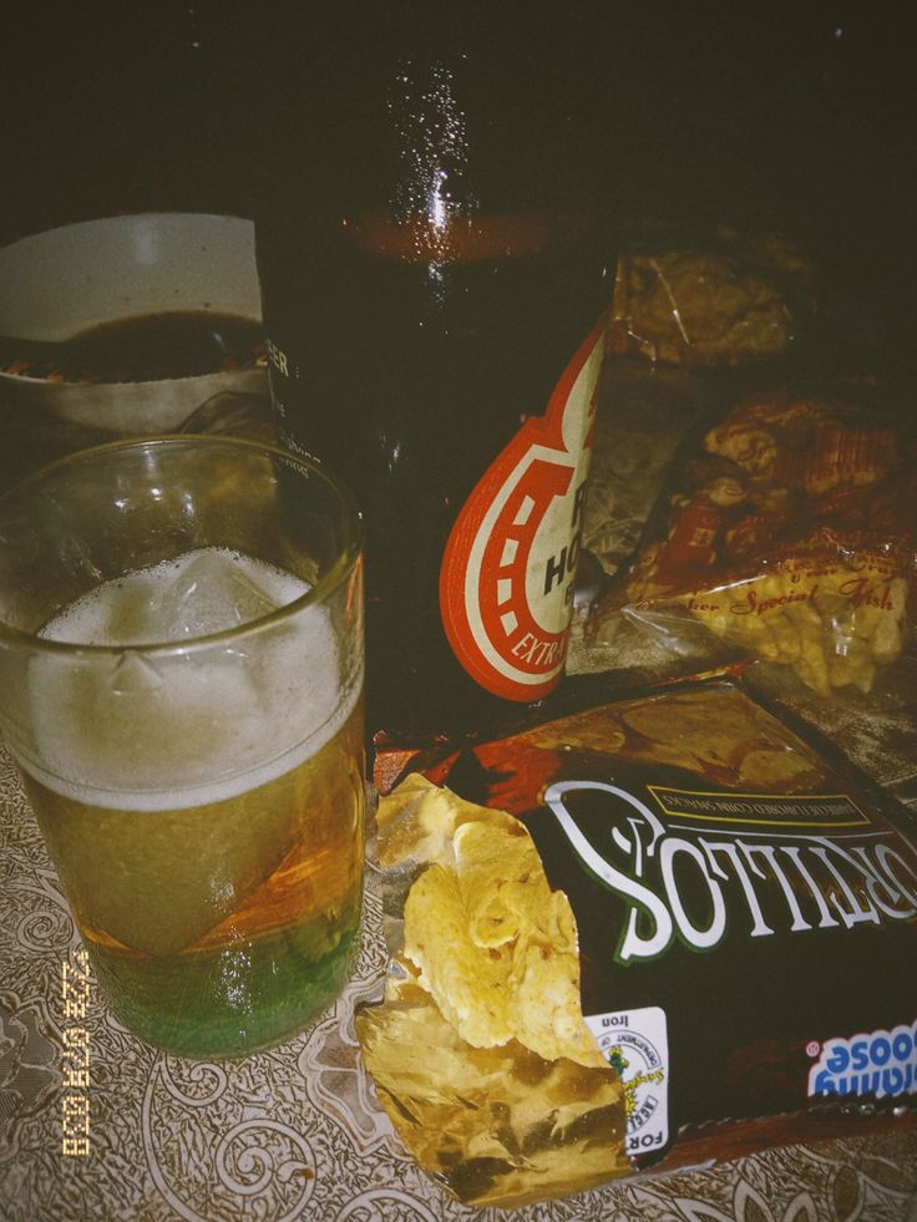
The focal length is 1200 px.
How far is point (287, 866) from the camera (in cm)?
23.6
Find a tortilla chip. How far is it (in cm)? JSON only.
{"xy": [456, 961], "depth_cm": 24.0}
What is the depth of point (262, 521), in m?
0.261
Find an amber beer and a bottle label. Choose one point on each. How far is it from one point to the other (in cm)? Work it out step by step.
Amber beer: pixel (211, 842), depth ~ 22.4 cm
Bottle label: pixel (522, 542), depth ~ 28.6 cm
Offset in the image plane ~ 8.6 cm
Depth offset = 28.6 - 22.4 = 6.2 cm
Distance = sqrt(offset in the image plane**2 + depth offset**2) = sqrt(8.6**2 + 6.2**2) = 10.6 cm
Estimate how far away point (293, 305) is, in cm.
27.8
